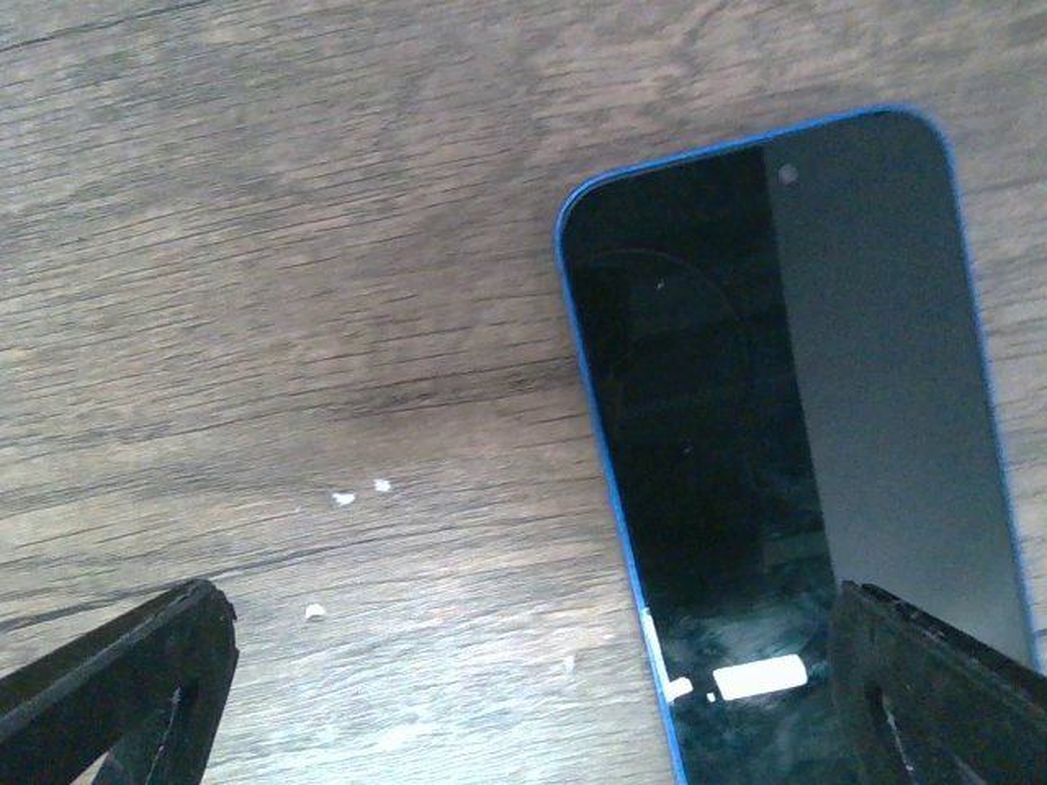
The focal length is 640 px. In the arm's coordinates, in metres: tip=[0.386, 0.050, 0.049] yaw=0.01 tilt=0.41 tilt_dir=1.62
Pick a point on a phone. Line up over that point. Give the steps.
Phone: pixel (769, 287)
Going straight down, the gripper lands at: (533, 557)
Gap right in the picture ~ 0.043 m
Gap up in the picture ~ 0.053 m
Picture right, in the arm's axes = (cos(yaw), sin(yaw)) = (cos(0.01), sin(0.01)) = (1.000, 0.010)
Picture up, in the arm's axes = (-sin(yaw), cos(yaw)) = (-0.010, 1.000)
Move = gap right * picture right + gap up * picture up = 0.043 * (1.000, 0.010) + 0.053 * (-0.010, 1.000) = (0.042, 0.053) m
Goal = tip + move = (0.386, 0.050) + (0.042, 0.053) = (0.428, 0.103) m
Distance to move = sqrt(0.042**2 + 0.053**2) = 0.068 m
Already lined up (within 0.02 m)? 0.068 >= 0.02, so no
